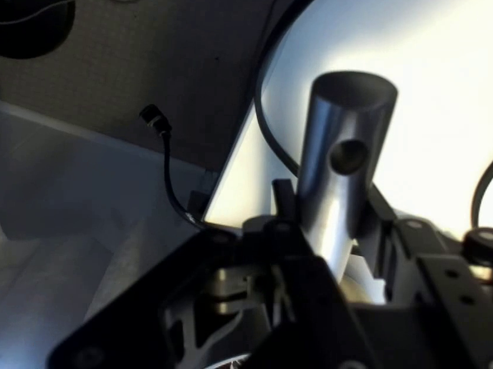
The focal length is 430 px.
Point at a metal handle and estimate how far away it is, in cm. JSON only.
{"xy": [353, 96], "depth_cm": 12.4}
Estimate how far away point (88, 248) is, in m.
0.584
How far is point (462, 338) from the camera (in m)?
0.076
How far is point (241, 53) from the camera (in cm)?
100.0
